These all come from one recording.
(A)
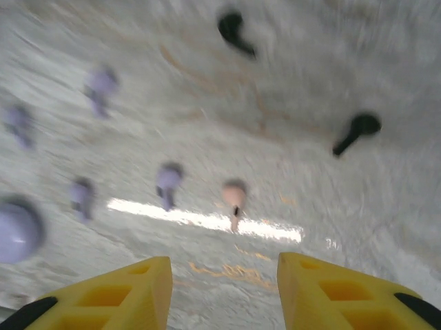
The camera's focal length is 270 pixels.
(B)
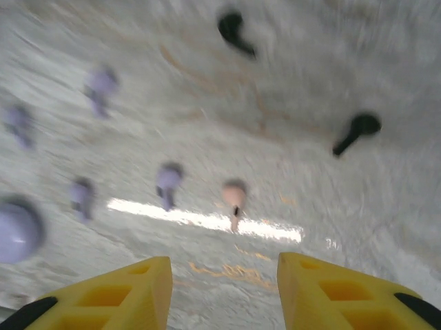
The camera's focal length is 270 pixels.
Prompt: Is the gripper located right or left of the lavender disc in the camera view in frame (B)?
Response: Right

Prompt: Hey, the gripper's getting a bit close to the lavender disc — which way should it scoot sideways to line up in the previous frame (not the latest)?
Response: Left

